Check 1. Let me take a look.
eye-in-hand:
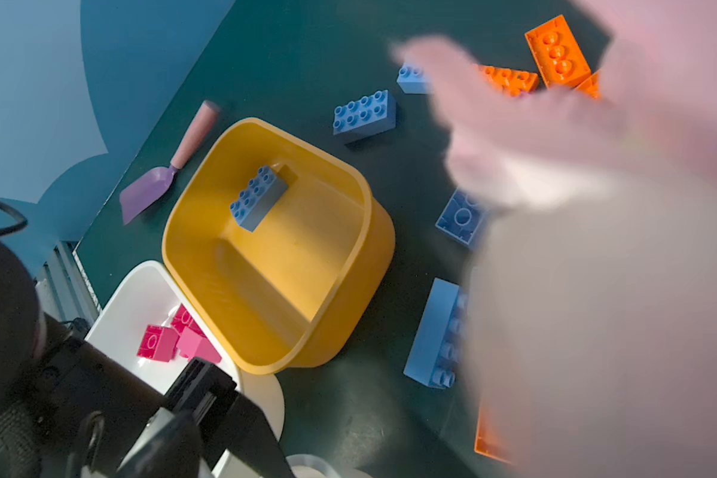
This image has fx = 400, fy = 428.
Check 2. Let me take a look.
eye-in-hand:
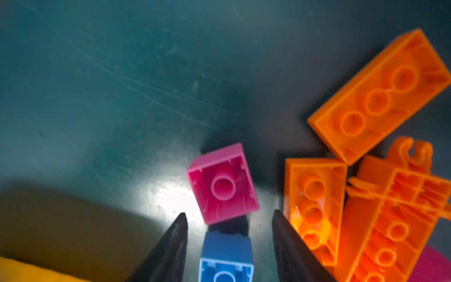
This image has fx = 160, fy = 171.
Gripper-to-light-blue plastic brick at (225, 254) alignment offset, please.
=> Right by 0.1 centimetres, down by 1.7 centimetres.
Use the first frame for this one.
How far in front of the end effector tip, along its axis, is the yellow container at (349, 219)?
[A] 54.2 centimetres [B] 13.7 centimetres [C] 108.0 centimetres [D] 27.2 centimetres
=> [D]
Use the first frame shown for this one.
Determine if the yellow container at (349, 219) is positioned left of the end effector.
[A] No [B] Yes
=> [B]
